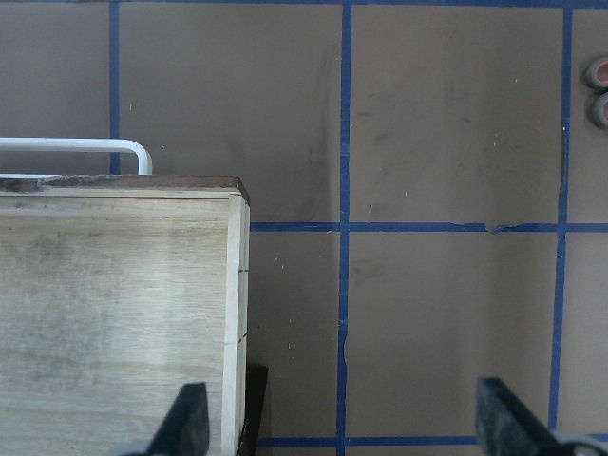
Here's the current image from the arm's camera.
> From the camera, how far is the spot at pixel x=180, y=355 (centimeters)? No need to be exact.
Roughly 36 cm.
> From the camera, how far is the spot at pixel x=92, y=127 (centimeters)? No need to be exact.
Roughly 46 cm.
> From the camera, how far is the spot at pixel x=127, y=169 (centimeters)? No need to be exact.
Roughly 47 cm.
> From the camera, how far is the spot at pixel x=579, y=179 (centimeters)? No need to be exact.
Roughly 48 cm.
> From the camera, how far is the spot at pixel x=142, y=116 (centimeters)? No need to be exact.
Roughly 46 cm.
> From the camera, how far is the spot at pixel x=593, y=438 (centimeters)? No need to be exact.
Roughly 49 cm.
